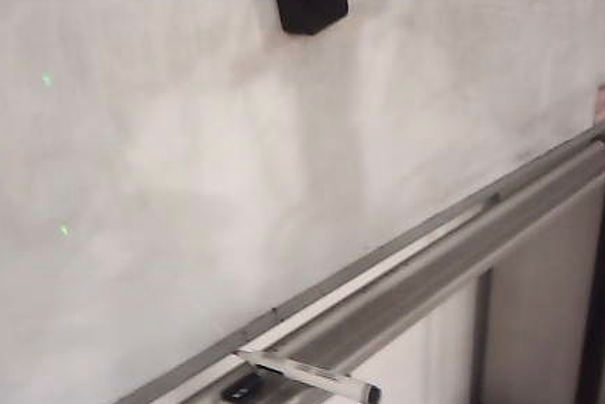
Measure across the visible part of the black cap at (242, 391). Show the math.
Actual size ≈ 3.3 cm
Edges: (227, 401), (261, 380)
Apparent size = √((261 − 227)² + (401 − 380)²) = 40 px
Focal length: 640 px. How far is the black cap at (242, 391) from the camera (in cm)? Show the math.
Depth = focal length × actual size ÷ apparent size = 640 × 3.3 ÷ 40 = 52.8 cm
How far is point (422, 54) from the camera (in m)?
0.624
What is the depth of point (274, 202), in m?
0.533
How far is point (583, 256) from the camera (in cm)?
127.9
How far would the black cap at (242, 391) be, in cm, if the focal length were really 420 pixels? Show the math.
Depth = focal length × actual size ÷ apparent size = 420 × 3.3 ÷ 40 = 34.6 cm
